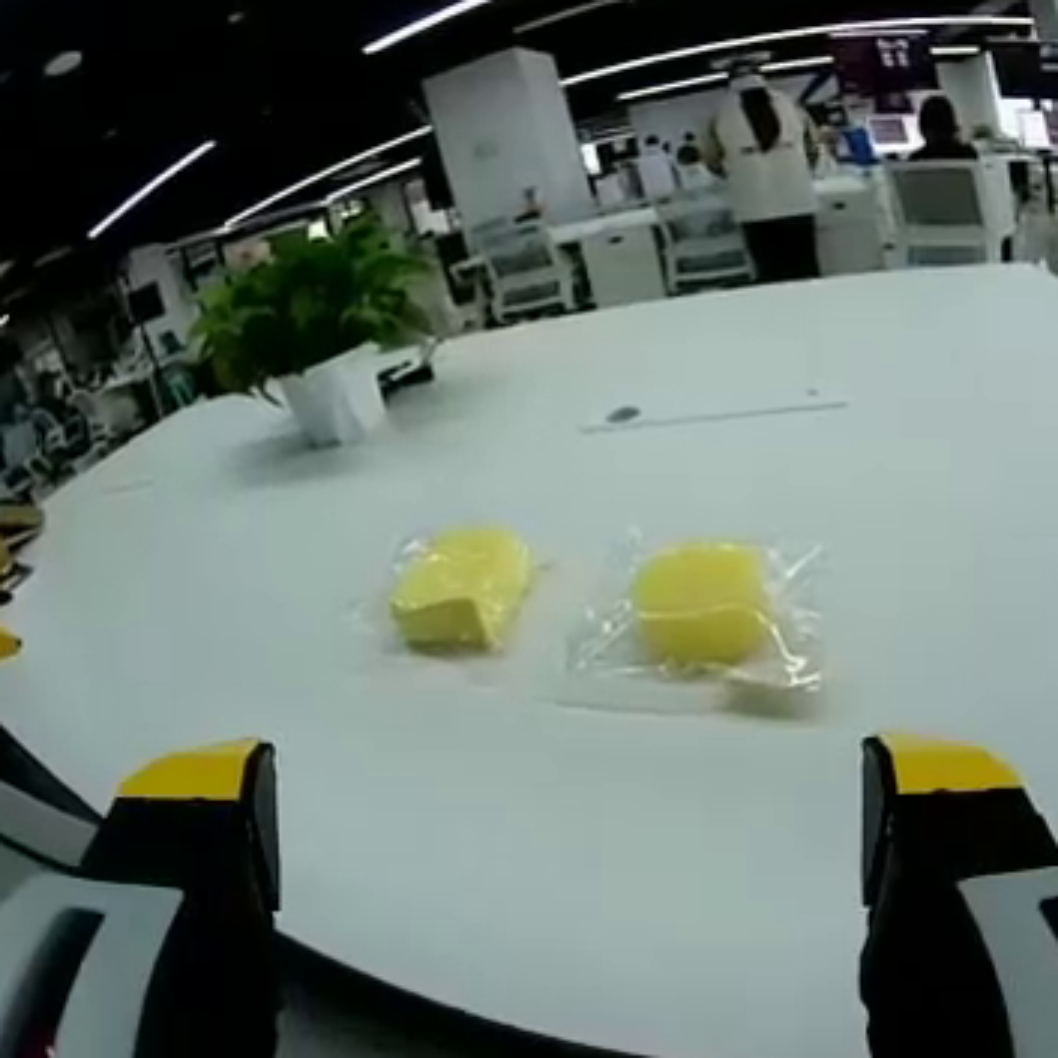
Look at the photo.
how wide the yellow block at column 457, row 594 is? Answer in a sentence.
Answer:
It measures about 93 millimeters.
Okay, the yellow block at column 457, row 594 versus the potted plant at column 292, row 325: which one's closer to the camera? Tell me briefly.
Answer:
the yellow block
